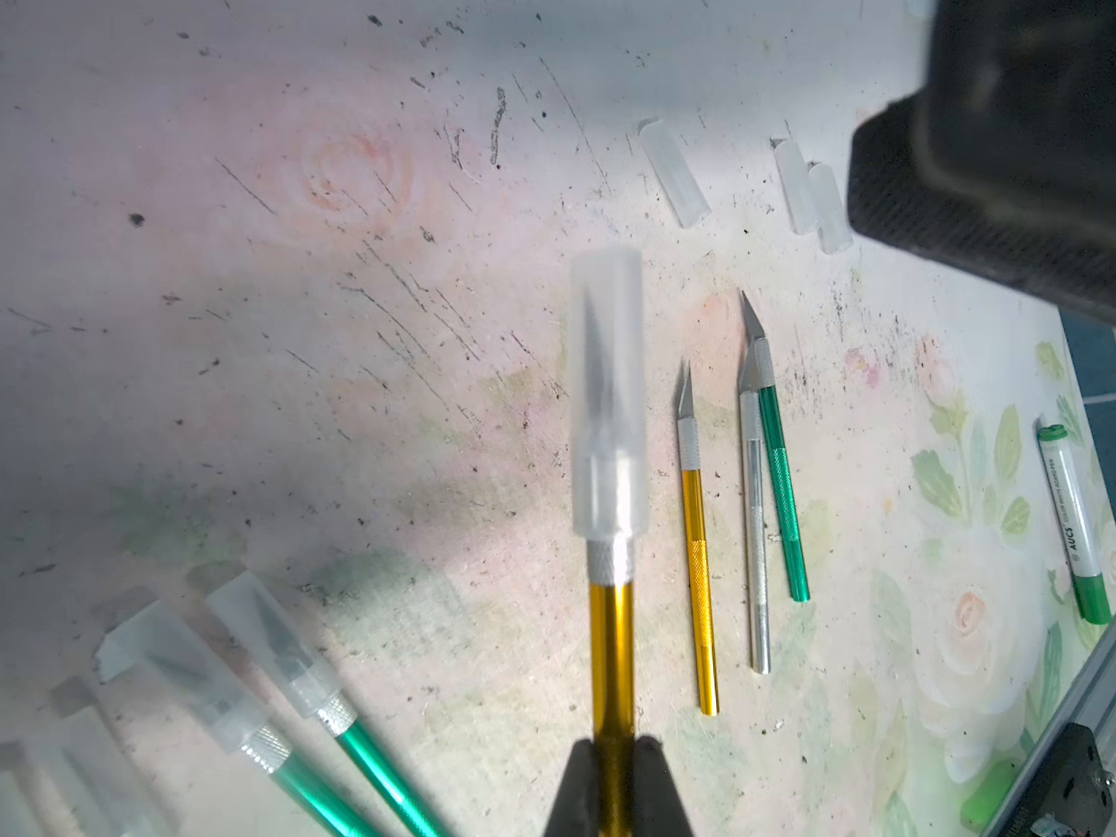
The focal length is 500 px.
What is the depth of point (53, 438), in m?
0.12
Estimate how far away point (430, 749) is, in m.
0.15
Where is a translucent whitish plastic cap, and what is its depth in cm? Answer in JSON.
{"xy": [154, 640], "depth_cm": 12.3}
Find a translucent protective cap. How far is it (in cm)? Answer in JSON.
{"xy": [243, 603], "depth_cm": 12.9}
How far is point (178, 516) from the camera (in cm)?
12.9
